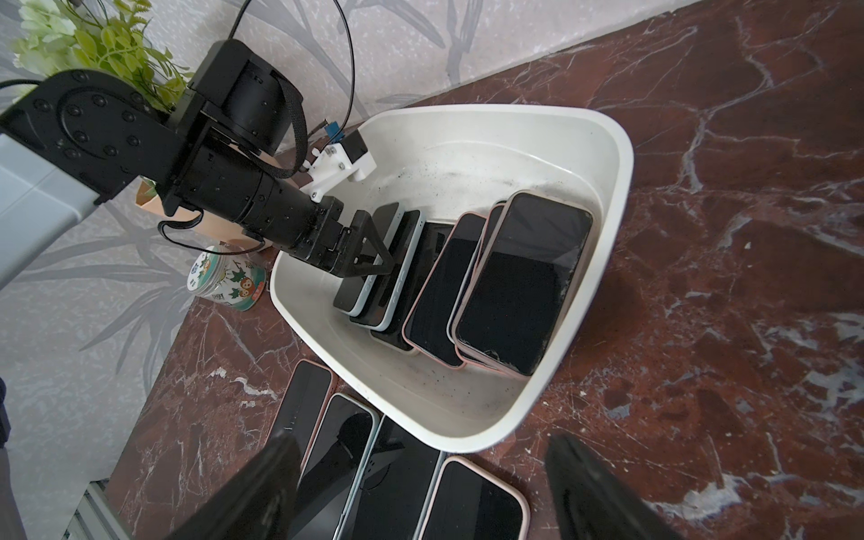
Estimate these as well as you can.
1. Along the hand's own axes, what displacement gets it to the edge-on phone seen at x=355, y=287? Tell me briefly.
Go 82 mm left, 91 mm down and 254 mm forward.
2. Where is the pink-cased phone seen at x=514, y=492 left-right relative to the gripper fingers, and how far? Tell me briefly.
That's 70 mm right.
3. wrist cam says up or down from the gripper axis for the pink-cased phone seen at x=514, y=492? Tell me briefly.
Camera frame says down.
